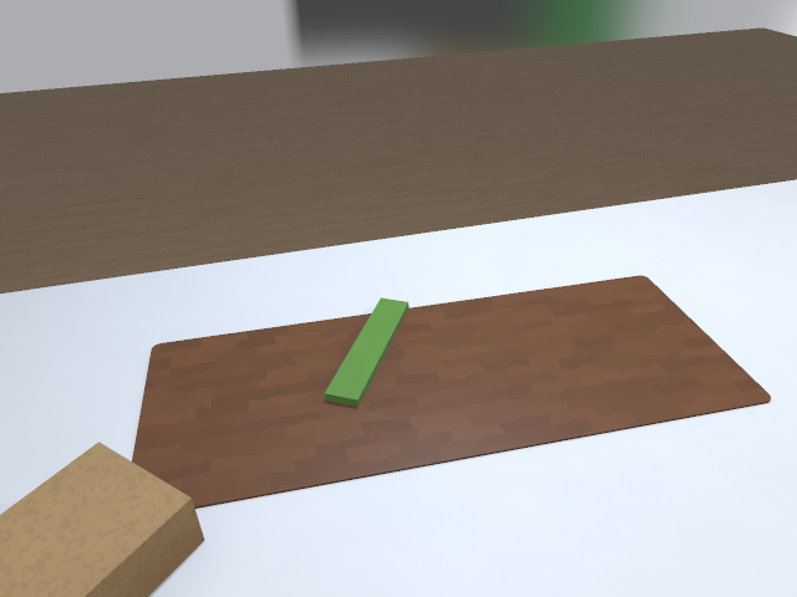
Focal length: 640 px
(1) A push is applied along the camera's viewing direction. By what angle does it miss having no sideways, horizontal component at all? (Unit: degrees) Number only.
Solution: 56
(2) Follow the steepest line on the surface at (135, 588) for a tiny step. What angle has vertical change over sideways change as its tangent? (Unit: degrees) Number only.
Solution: 90
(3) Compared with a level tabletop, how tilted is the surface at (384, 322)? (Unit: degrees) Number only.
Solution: 0
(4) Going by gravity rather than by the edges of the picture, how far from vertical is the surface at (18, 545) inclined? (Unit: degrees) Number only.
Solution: 90
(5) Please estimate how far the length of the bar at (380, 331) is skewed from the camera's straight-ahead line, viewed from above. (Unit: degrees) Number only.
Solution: 18
